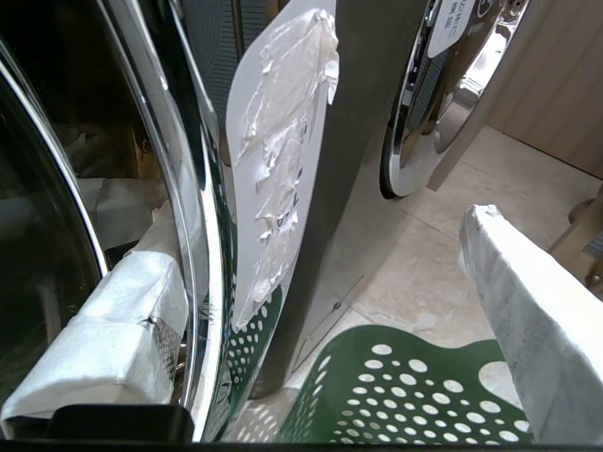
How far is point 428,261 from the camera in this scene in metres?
0.963

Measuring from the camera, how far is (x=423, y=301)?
0.868m

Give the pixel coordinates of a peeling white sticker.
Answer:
[281,157]

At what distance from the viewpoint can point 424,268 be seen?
943 mm

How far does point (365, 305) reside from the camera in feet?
2.744

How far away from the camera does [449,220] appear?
3.589 feet

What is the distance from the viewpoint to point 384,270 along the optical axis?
912 mm

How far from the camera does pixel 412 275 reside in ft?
3.018

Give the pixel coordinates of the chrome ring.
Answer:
(205,220)

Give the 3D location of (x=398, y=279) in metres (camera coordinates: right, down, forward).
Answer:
(0.215, 0.118, 0.906)

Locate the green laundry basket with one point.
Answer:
(401, 390)

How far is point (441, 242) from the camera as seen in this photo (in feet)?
3.358
